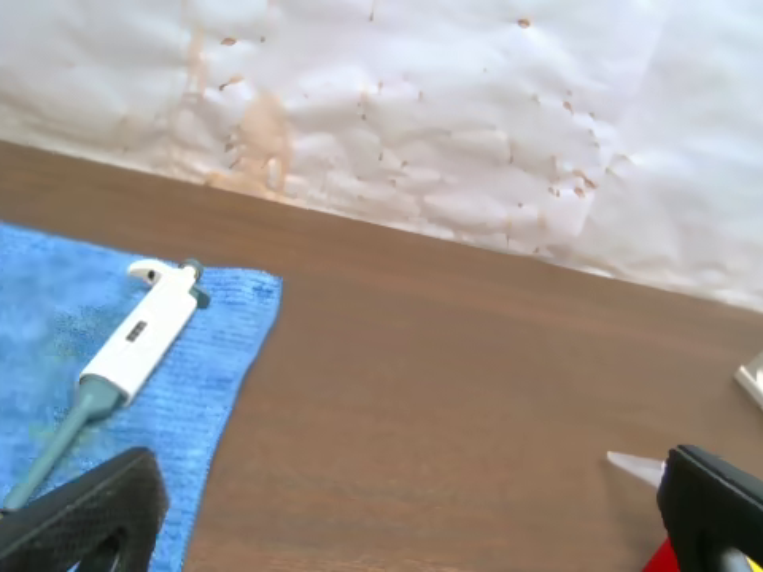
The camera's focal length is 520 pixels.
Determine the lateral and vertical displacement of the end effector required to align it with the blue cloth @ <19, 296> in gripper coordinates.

Left: 28.0 cm, down: 9.0 cm

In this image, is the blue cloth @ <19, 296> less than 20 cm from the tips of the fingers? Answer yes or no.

No

